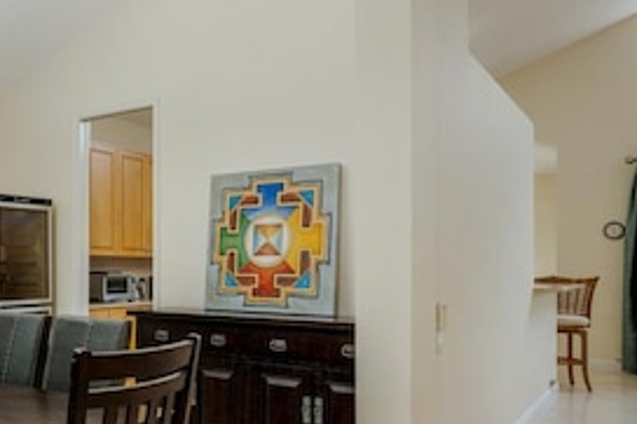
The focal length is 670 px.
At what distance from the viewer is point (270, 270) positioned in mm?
4040

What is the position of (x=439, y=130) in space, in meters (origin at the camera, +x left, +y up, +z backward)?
(-0.48, 0.34, -3.13)

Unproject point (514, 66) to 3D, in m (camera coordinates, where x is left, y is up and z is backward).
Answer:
(-2.08, 1.59, -8.44)

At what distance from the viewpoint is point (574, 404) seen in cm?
630

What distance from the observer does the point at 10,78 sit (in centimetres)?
506

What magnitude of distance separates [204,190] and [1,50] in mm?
1942

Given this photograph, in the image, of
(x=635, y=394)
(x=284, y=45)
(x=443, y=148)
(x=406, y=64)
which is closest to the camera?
(x=406, y=64)

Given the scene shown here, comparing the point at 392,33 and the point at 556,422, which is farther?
the point at 556,422

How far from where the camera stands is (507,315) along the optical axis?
4675 millimetres

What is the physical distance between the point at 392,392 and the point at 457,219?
119 centimetres

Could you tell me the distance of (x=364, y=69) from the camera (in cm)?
269

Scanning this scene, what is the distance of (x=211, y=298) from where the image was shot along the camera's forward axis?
13.6 feet

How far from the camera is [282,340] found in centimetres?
354

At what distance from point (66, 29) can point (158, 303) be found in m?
2.16

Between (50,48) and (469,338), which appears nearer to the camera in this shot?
(469,338)

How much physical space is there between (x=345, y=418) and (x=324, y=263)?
35.8 inches

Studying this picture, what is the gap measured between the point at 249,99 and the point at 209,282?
1.17 metres

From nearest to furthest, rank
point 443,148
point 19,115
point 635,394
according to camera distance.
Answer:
point 443,148 → point 19,115 → point 635,394

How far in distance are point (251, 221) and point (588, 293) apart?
4947 mm

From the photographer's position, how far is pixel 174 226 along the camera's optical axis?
174 inches

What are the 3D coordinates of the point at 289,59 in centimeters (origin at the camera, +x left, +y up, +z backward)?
(21, 90, -417)

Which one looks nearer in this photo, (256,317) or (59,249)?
(256,317)

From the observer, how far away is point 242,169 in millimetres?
4248
